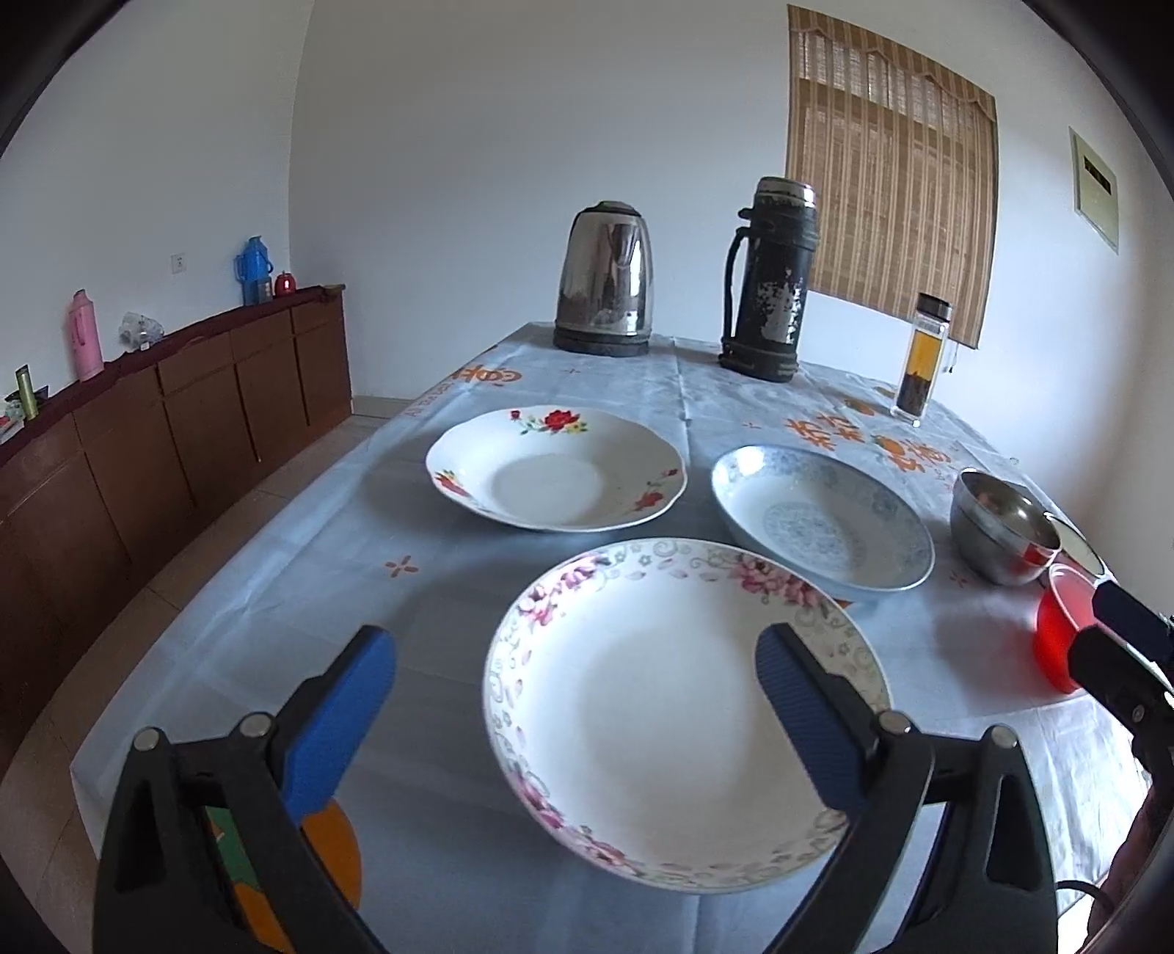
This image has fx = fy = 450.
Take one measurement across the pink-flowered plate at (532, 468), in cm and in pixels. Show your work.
Physical size: about 17.6 cm
Edges: (426, 460), (685, 477)
Size in pixels = sqrt((685 - 426)^2 + (477 - 460)^2) = 260 px
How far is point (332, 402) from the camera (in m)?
2.215
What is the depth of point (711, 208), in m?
1.524
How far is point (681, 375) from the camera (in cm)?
61.1
